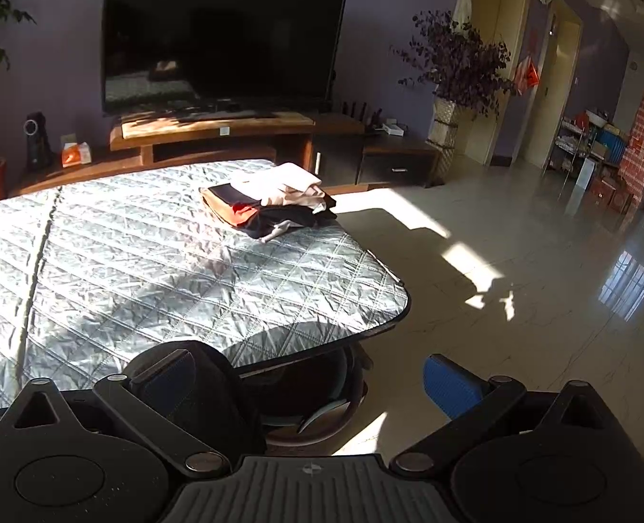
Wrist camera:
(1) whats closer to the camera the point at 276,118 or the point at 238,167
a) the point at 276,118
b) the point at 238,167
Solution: b)
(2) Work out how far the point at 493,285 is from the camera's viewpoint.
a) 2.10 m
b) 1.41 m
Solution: b)
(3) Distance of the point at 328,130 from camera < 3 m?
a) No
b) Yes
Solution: b)
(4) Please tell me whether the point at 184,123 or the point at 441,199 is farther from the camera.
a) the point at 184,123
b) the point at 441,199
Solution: b)
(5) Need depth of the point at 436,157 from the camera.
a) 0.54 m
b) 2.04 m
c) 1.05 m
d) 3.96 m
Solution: b)
